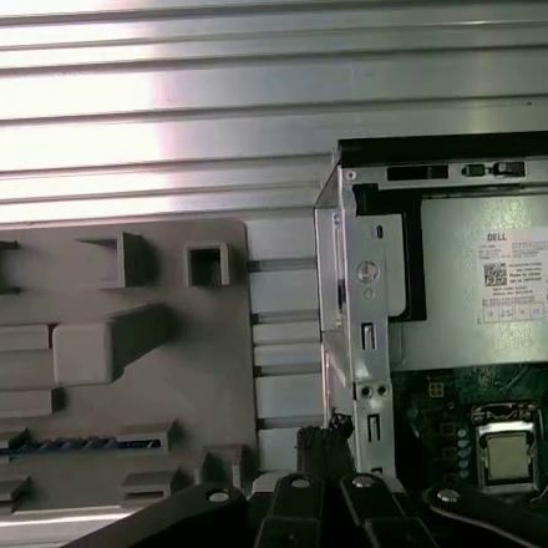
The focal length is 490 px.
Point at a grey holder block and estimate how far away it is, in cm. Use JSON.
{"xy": [95, 351], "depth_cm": 22.7}
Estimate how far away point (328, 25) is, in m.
0.38
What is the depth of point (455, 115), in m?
0.38
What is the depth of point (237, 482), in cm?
33.1
